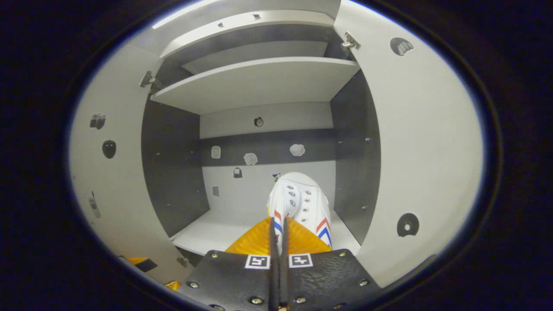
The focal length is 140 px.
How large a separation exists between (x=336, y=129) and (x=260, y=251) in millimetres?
433

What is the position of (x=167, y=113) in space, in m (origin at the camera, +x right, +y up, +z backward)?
(-0.319, 0.148, -0.290)

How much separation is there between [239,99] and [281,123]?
16.3 cm

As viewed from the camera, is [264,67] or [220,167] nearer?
[264,67]

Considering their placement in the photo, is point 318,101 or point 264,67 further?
point 318,101

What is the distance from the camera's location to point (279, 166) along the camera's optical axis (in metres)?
0.47

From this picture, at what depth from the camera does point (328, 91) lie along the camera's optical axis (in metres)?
0.34

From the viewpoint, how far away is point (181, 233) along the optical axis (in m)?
0.29

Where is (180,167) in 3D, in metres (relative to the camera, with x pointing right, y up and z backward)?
(-0.305, -0.031, -0.359)

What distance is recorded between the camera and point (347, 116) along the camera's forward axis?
0.31 metres

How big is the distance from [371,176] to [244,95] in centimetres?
38.8

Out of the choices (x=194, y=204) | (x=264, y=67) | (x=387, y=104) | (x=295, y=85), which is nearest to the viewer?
(x=387, y=104)

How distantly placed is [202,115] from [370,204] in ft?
1.95

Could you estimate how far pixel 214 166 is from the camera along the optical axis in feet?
1.51

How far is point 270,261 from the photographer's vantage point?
62 mm

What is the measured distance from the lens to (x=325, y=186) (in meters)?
0.47

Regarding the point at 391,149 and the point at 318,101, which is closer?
the point at 391,149

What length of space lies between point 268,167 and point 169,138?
1.117ft

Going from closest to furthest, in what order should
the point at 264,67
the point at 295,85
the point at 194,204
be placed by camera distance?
the point at 264,67
the point at 295,85
the point at 194,204

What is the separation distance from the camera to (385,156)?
160mm

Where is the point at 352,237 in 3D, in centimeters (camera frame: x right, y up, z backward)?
(19.9, -23.6, -27.2)

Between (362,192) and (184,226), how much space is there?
1.706ft

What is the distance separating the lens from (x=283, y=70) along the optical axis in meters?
0.23
